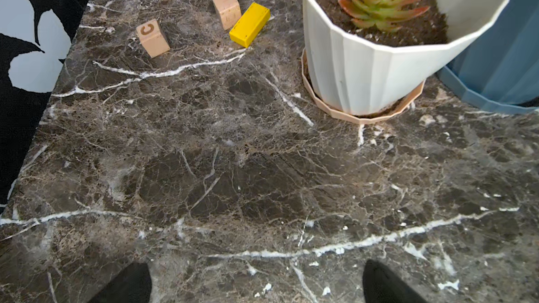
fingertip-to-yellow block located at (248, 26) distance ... 29 centimetres
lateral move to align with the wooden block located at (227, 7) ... left 4 centimetres
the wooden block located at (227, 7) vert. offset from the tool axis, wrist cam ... up 10 centimetres
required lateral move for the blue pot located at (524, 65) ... right
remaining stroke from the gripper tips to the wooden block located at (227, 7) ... 28 centimetres
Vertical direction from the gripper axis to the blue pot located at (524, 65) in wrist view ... up
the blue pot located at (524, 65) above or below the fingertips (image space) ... above
